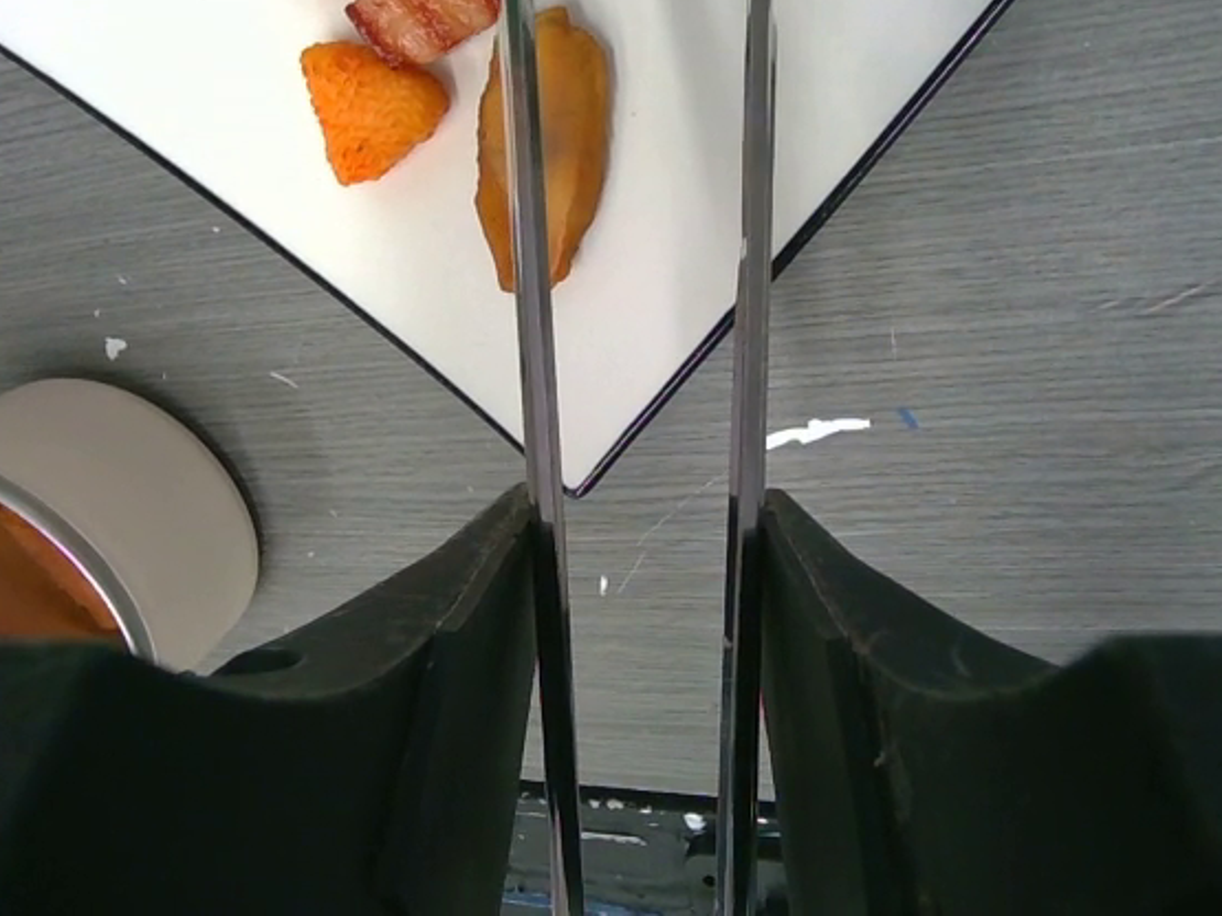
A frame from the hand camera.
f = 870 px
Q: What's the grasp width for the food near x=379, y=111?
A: around 3.2cm
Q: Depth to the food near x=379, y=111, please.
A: around 20.6cm
